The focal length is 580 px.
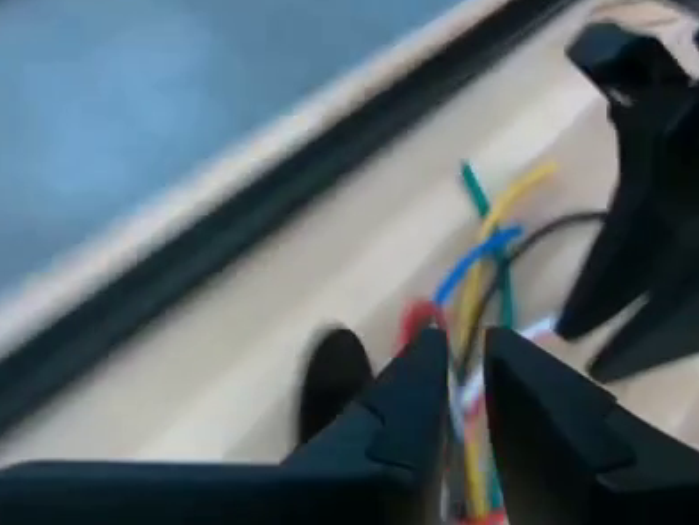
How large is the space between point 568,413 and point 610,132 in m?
0.28

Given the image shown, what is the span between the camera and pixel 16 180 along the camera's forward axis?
3.805 ft

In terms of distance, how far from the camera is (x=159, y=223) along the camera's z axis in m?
0.23

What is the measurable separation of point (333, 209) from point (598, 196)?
0.447ft

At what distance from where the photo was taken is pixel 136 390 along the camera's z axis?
0.21 m

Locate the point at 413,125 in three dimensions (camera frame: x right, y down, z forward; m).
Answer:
(0.032, -0.068, 0.283)

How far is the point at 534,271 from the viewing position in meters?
0.26

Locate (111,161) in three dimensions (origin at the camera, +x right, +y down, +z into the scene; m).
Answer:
(-0.481, -0.206, 1.207)

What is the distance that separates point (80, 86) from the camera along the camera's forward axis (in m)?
1.27

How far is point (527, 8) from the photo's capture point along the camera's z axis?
1.041 feet

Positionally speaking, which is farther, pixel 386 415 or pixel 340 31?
pixel 340 31

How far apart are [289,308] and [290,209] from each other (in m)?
0.04

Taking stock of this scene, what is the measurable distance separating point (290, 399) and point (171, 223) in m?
0.08

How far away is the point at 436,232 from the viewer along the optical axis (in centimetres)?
25.9

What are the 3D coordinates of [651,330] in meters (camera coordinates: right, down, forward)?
(0.090, 0.020, 0.163)

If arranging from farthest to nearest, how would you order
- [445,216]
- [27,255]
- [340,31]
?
[340,31] → [27,255] → [445,216]

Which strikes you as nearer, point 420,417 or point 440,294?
point 420,417

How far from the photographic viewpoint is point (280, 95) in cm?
134.6

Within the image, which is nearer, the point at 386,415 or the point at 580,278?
the point at 386,415

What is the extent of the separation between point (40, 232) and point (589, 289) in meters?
1.14

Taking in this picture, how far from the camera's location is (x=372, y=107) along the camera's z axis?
26.5cm

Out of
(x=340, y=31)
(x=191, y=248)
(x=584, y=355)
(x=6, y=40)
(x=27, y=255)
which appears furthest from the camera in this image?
(x=340, y=31)

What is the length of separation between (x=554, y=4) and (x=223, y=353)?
0.896 ft
